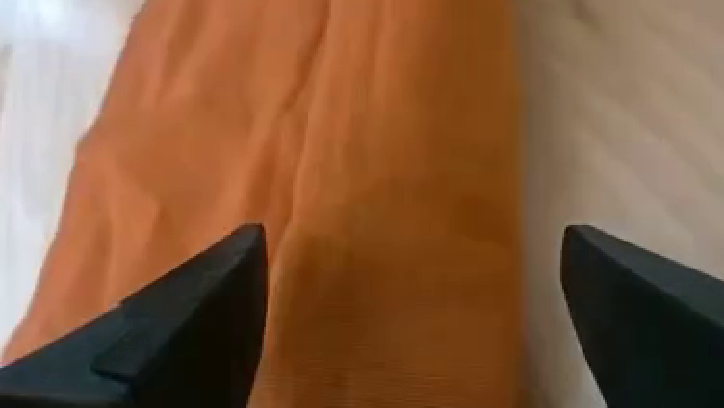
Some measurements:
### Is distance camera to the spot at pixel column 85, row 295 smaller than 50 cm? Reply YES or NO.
YES

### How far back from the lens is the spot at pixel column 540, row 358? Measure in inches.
The camera is 5.1 in from the spot at pixel column 540, row 358.

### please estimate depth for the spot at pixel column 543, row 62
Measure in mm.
It's roughly 152 mm from the lens.

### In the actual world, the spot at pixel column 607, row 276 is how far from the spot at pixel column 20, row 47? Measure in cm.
They're about 34.9 cm apart.

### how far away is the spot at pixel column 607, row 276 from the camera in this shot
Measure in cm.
It's roughly 9.2 cm from the lens.

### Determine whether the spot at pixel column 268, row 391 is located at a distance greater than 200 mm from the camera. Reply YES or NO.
NO

